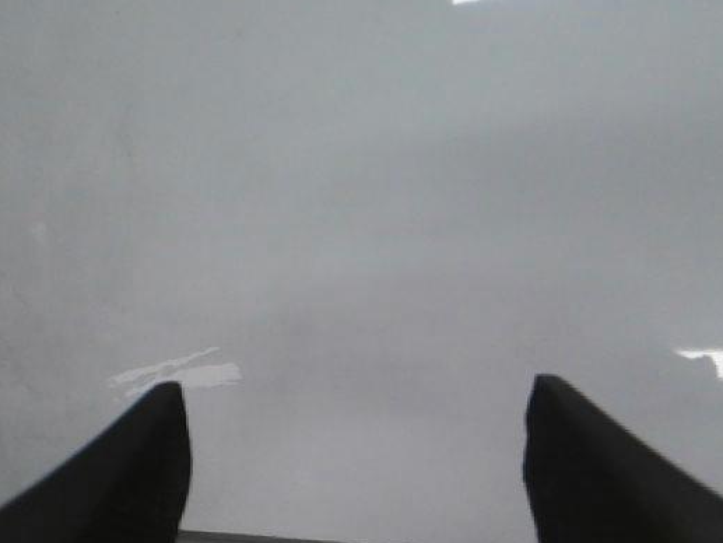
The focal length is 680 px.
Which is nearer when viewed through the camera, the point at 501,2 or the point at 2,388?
the point at 501,2

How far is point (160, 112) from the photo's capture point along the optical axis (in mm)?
312

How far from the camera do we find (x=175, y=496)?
0.106 metres

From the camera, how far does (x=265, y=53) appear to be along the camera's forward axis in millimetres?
294

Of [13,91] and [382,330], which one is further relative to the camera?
[13,91]

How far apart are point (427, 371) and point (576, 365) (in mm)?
57

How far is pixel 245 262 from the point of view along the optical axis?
0.982 ft

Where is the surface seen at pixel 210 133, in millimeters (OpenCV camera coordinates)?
(-67, -62, 304)

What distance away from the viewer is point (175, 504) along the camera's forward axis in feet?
0.350

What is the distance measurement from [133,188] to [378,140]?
12.1 cm

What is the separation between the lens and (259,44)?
29.5 centimetres

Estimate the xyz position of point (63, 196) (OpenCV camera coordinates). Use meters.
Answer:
(-0.144, -0.036, 0.332)

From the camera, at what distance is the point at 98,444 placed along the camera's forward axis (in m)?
0.093

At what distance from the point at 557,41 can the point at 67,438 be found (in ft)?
0.924

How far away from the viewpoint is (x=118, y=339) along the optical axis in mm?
323

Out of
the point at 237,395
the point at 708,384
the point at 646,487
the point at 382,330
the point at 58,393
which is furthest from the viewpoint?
the point at 58,393

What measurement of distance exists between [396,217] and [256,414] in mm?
105

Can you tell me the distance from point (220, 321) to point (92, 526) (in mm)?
230

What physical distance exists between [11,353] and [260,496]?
0.148 meters

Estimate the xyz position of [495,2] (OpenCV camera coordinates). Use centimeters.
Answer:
(5.2, -10.3, 26.0)

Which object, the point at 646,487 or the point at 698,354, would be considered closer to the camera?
the point at 646,487

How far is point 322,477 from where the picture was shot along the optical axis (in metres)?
0.289

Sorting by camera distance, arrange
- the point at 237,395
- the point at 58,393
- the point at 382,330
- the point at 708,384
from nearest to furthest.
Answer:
the point at 708,384 → the point at 382,330 → the point at 237,395 → the point at 58,393
